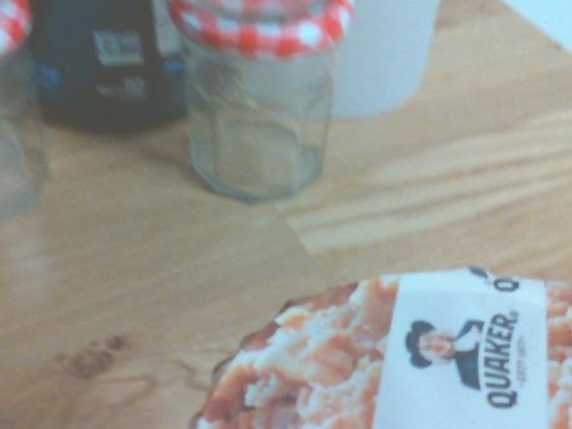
Which of the two, the point at 196,392 or the point at 222,179, is further from the camera? Tell me briefly. My answer is the point at 222,179.
How far off is the point at 58,160 from whoever took this picture? Tell me briefly. 43.7 centimetres or so.
How far back is the point at 329,196 relative to the point at 157,341, as seen by the camera? Tell me briefly. The point at 329,196 is farther by 8.5 centimetres.
